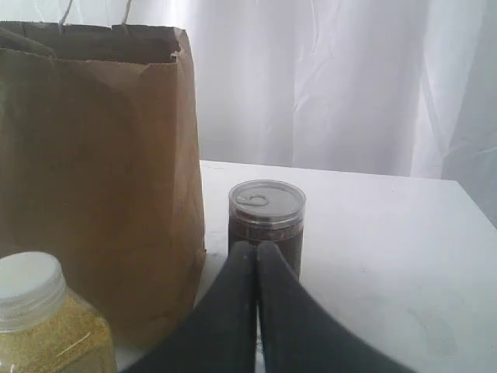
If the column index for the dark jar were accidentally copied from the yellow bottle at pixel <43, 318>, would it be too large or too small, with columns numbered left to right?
too small

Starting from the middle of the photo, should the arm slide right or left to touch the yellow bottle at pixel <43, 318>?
left

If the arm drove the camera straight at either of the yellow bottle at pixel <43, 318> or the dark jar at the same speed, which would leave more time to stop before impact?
the dark jar

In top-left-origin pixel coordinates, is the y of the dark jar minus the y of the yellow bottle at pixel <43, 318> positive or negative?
negative

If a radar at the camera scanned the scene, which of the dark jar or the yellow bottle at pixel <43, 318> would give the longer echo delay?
the dark jar

